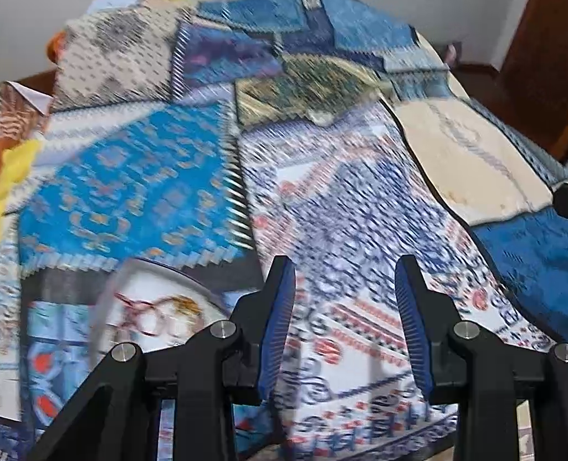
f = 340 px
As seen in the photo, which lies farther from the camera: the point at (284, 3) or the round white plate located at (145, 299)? I'd go with the point at (284, 3).
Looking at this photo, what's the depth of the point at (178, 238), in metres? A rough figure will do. About 0.27 metres from the camera.
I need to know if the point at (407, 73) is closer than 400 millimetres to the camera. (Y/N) N.
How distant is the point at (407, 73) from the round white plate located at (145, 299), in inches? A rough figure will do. I get 22 inches.
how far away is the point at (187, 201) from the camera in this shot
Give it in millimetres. It's 288 millimetres away.
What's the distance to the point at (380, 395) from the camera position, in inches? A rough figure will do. I'd say 6 inches.
